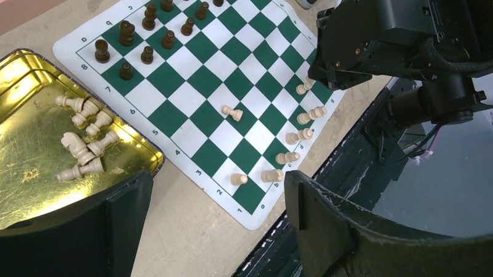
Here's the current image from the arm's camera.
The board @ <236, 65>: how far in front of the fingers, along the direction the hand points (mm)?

253

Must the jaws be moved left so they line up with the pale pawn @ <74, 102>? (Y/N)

Y

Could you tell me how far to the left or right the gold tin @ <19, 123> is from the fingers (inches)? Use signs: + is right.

-8.4

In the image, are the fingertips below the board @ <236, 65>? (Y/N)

Y

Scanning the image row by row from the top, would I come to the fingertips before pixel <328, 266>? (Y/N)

Y

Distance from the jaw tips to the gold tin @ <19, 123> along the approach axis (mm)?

107

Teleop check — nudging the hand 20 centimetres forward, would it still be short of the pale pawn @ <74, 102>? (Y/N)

N

